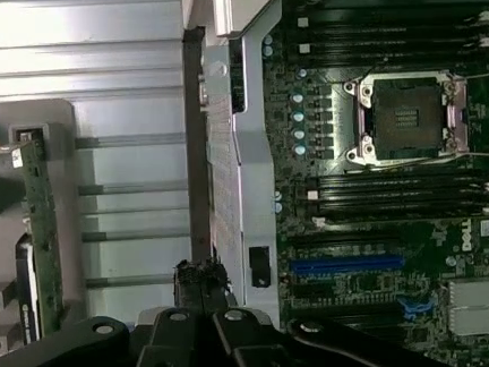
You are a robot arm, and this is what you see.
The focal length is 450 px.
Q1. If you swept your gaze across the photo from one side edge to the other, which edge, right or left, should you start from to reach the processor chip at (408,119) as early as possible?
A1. right

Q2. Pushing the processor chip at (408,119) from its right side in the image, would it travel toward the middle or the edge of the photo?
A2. the middle

